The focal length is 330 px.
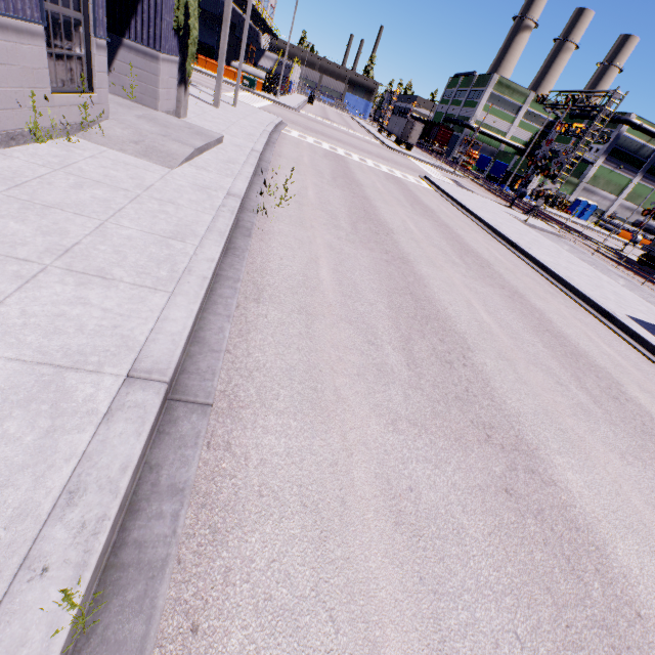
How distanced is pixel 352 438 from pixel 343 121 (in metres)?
62.5

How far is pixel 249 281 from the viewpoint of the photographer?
5125 millimetres

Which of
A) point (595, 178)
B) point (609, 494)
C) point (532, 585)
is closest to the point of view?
point (532, 585)

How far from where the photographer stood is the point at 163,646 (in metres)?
1.82

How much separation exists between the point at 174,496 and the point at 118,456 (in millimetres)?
485

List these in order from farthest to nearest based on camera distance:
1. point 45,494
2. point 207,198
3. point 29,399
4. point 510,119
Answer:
1. point 510,119
2. point 207,198
3. point 29,399
4. point 45,494

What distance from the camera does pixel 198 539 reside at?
2.26 meters

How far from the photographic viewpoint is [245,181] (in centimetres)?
823

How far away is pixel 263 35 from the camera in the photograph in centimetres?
6512

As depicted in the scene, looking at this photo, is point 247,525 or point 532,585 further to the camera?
point 532,585

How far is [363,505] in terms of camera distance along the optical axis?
286 centimetres

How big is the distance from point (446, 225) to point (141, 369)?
13.7 metres

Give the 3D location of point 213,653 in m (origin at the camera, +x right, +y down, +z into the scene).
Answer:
(-0.65, 1.86, 1.87)

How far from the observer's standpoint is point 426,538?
2.81 m

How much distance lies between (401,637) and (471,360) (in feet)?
13.4

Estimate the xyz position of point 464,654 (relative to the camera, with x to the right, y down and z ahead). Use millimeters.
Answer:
(940, 2250, 2254)

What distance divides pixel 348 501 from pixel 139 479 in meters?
1.66

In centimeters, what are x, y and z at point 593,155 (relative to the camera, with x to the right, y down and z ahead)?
(4207, -2732, 5188)

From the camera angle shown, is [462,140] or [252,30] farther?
[462,140]

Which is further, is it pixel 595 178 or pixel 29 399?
pixel 595 178

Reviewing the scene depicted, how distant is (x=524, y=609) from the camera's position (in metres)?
2.62

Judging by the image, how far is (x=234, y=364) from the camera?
144 inches

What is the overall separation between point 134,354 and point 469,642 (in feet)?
11.4
